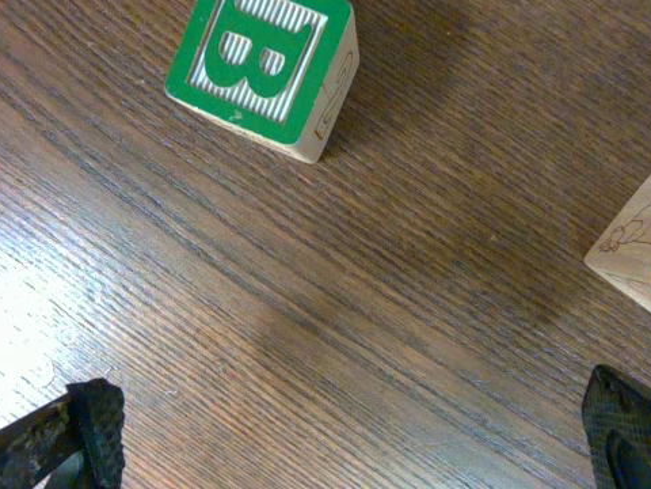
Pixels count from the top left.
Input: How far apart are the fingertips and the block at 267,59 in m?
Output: 0.074
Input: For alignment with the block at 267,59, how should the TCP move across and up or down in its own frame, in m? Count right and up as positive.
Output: -0.014, 0.067
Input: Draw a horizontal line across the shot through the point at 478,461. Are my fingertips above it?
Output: yes
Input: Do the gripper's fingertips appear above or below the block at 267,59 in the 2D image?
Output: below
